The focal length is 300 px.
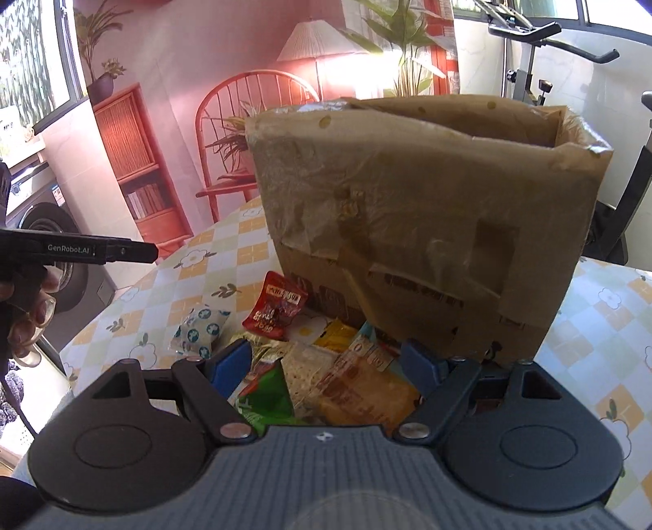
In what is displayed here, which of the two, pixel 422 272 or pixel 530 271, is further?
pixel 422 272

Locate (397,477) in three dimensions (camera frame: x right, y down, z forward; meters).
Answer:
(0.013, 0.036, 0.043)

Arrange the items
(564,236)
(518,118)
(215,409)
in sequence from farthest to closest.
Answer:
(518,118) → (564,236) → (215,409)

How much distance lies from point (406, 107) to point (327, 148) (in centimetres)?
20.0

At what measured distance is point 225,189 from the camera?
37.68 inches

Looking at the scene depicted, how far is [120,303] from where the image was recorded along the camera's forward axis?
1.483 ft

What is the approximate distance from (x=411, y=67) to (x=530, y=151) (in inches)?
36.23

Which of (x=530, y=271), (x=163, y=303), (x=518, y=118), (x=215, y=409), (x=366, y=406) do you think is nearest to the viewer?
(x=215, y=409)

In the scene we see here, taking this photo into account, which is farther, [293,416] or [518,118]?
[518,118]

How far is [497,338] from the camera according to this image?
0.207 meters

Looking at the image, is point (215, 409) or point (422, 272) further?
point (422, 272)

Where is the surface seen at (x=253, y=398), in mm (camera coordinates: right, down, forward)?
(-50, 92, 196)

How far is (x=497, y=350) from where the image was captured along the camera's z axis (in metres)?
0.214

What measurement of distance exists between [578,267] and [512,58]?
133.6 cm

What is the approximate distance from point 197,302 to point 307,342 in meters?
0.194

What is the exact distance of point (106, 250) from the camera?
18.9cm

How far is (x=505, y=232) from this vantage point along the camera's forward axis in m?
0.160

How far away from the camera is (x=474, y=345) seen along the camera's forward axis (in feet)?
0.748

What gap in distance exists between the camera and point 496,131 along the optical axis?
27.9cm

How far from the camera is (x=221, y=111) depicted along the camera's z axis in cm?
80.0

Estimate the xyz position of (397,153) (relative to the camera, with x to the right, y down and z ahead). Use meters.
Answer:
(0.045, -0.070, 0.173)

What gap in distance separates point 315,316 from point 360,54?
83.0cm

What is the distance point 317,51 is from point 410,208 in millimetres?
819
